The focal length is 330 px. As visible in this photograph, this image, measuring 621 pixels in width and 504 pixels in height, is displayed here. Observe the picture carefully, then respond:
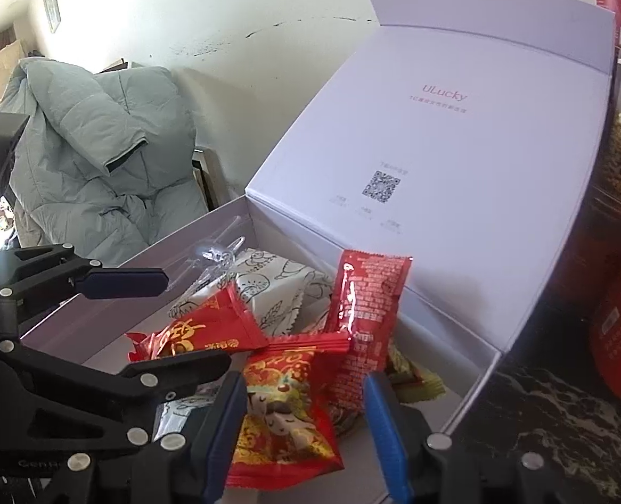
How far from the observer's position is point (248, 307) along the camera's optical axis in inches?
7.04

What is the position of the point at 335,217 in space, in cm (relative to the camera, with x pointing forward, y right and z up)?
(20.8, 1.6, 2.2)

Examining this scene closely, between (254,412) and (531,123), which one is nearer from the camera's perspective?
(254,412)

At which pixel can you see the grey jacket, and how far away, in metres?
(94, 149), 0.539 metres

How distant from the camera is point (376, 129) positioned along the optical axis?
0.711 ft

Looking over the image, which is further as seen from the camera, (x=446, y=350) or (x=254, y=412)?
(x=446, y=350)

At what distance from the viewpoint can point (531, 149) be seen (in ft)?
0.509

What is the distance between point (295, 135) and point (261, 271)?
0.123 m

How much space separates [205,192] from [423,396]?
2.786 ft

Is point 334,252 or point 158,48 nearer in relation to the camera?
point 334,252

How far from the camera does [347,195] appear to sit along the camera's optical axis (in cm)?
20.9

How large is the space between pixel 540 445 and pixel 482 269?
0.392ft

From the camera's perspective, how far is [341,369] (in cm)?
13.7

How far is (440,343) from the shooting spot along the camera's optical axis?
0.165 metres

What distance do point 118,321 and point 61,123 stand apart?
0.585 metres

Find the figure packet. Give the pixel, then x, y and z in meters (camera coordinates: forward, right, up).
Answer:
(281, 415), at (0.111, -0.011, -0.061)

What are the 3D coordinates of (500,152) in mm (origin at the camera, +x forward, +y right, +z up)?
(165, 112, 62)

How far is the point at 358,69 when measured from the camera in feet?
0.833

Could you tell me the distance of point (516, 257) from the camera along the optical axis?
5.60 inches
